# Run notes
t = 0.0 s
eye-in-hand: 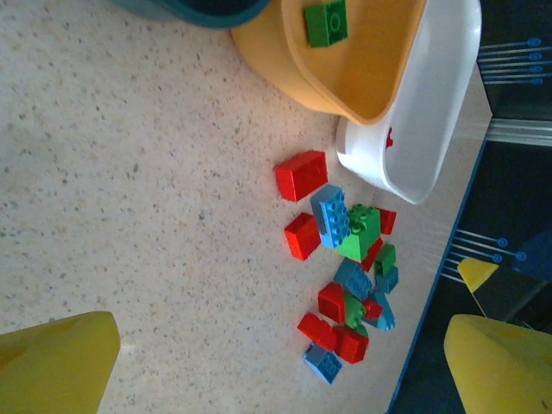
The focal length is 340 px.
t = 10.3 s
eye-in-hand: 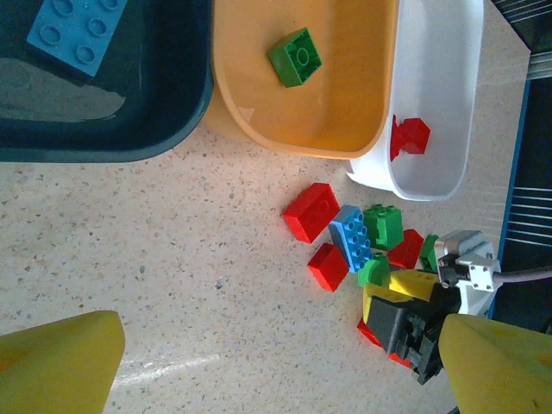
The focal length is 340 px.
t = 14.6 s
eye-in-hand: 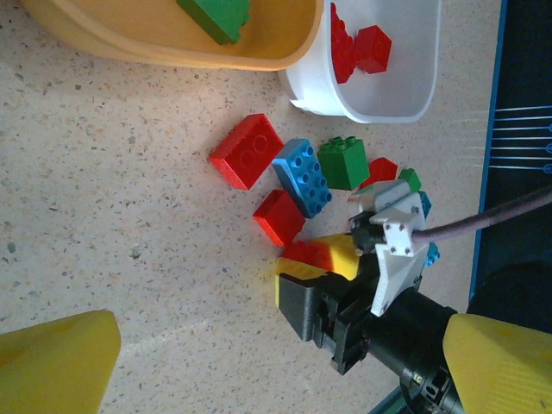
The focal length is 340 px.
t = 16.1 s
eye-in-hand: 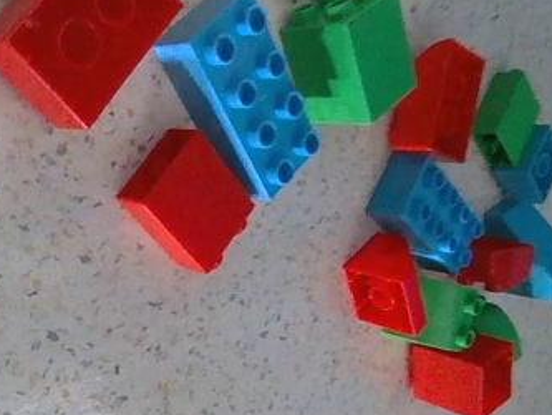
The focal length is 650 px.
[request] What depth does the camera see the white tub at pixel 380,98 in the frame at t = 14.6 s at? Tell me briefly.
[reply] 34.3 centimetres.
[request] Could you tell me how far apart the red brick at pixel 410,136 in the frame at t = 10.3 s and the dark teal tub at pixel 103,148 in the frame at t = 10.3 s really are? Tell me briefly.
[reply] Looks like 32.7 centimetres.
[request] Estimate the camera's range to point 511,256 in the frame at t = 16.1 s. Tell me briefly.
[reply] 34.7 centimetres, roughly.
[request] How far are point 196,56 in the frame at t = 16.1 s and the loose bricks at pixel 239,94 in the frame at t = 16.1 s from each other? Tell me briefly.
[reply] It comes to 2.0 centimetres.
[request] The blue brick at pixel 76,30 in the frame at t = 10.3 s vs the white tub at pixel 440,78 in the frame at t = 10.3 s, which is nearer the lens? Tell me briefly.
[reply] Going with the blue brick.
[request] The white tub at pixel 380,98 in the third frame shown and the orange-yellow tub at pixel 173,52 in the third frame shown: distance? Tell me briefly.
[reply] They're about 25.4 centimetres apart.
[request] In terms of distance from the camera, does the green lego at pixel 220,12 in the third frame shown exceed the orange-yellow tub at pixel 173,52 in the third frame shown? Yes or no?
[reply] Yes.
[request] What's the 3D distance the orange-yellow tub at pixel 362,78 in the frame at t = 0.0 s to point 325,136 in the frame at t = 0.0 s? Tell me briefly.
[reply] Around 6.6 centimetres, point to point.
